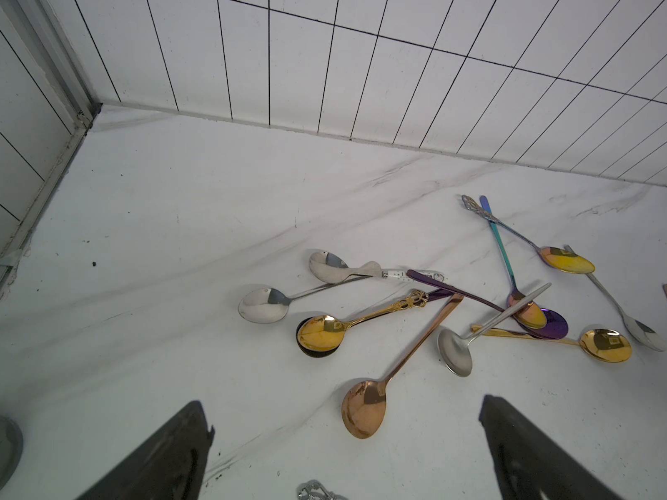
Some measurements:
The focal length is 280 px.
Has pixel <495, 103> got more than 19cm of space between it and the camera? Yes.
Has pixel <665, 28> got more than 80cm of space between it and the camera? No.
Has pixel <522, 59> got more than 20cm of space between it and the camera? Yes.
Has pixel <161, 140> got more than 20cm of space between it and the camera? Yes.
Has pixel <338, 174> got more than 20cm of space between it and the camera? Yes.
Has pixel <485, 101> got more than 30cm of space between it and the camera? Yes.
